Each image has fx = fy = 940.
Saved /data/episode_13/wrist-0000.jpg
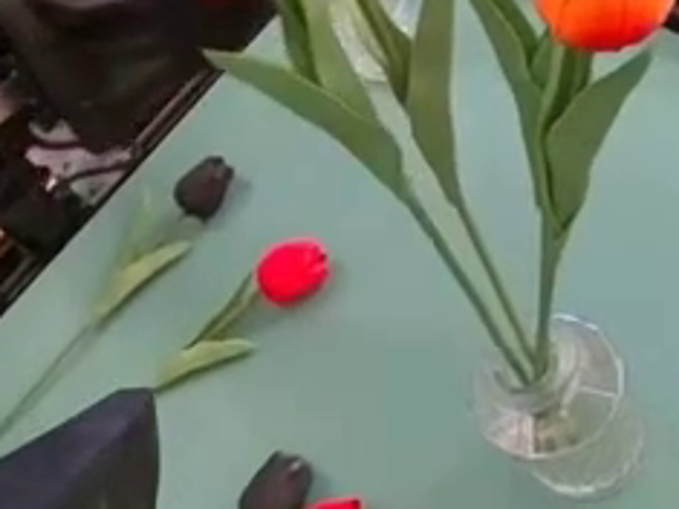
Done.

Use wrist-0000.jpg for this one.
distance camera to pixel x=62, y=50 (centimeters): 28.9
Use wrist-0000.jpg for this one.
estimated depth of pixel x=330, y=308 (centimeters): 59.4
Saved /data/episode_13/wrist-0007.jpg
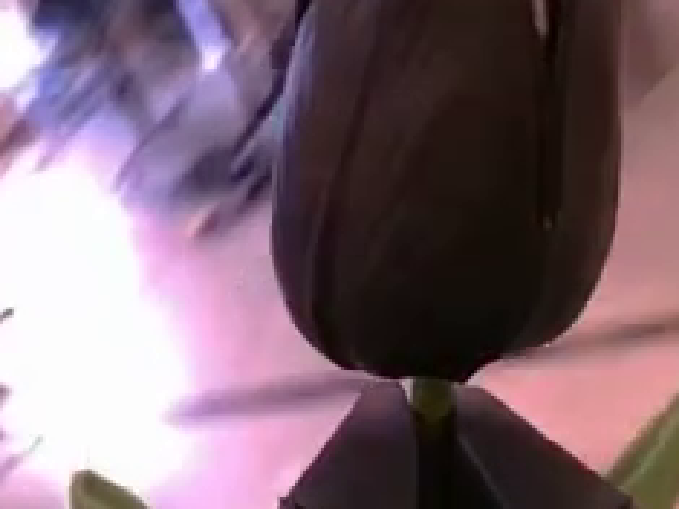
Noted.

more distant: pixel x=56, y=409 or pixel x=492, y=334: pixel x=56, y=409
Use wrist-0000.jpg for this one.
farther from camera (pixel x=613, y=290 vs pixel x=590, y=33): pixel x=613, y=290
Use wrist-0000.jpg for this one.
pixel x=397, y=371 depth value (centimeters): 54.5
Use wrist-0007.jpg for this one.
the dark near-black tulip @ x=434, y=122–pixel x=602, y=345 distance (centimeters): 196.5
